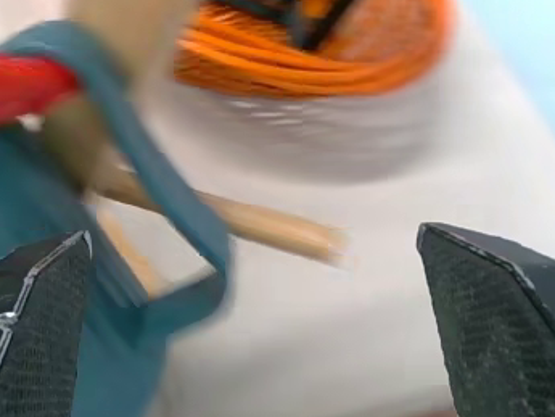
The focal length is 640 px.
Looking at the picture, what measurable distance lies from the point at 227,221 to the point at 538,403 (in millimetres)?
104

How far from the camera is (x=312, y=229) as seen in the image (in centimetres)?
17.3

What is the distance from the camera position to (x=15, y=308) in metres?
0.069

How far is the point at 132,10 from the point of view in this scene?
13.6 cm

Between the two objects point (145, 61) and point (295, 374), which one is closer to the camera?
point (145, 61)

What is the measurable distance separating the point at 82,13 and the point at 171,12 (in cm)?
2.1

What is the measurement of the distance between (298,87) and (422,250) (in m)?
0.202

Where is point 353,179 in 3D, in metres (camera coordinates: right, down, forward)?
(0.041, -0.016, 0.359)

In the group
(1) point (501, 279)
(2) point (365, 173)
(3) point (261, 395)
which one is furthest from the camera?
(2) point (365, 173)

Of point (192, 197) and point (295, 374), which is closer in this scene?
point (192, 197)

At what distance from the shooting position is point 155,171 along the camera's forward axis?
0.136 meters

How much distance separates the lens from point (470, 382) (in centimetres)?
9.1

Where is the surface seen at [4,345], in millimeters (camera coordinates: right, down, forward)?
(-29, 14, 64)

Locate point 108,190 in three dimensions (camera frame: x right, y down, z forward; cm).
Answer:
(-4.4, -0.5, 16.3)

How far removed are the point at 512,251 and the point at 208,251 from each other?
0.244 ft

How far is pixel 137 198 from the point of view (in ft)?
0.548

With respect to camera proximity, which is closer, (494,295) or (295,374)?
(494,295)

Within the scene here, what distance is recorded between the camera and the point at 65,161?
15.4cm

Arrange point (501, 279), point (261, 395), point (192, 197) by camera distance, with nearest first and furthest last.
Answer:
point (501, 279) → point (192, 197) → point (261, 395)

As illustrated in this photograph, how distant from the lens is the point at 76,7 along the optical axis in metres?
0.139

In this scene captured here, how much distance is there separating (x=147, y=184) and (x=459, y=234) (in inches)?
2.66

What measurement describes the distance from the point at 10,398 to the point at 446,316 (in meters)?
0.063

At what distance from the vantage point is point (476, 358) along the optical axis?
88 mm
